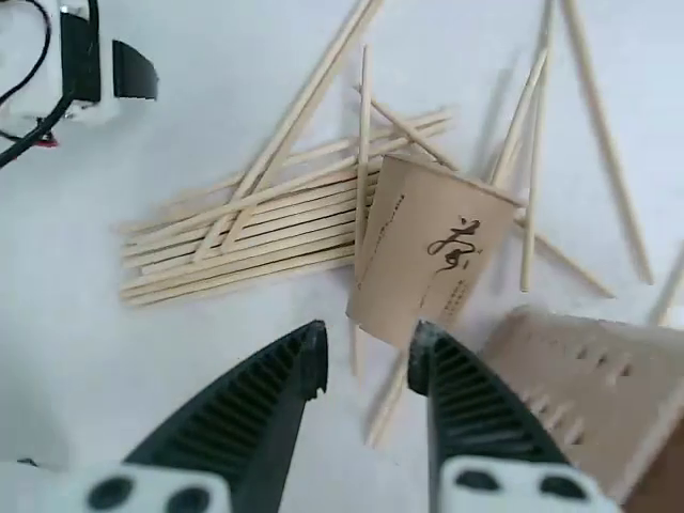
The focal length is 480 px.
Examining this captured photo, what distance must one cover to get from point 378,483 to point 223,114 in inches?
9.05

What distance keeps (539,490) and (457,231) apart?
14.4 cm

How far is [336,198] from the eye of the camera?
0.28 meters

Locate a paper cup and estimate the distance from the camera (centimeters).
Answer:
(429,258), 21.2 centimeters

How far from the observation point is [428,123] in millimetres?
279

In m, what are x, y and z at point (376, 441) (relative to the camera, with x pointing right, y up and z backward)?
(0.013, -0.105, -0.273)

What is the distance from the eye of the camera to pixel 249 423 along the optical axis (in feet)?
0.30

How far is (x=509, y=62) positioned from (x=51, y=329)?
30.8cm

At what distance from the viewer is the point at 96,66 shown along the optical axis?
22.1cm

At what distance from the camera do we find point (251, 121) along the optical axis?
282 mm

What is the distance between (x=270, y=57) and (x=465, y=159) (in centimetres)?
12.9

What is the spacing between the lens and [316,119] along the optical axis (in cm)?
28.1

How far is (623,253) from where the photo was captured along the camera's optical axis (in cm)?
27.2

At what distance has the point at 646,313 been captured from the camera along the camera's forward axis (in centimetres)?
27.1

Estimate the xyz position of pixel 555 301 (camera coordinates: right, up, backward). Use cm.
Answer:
(11.4, -2.5, -27.3)
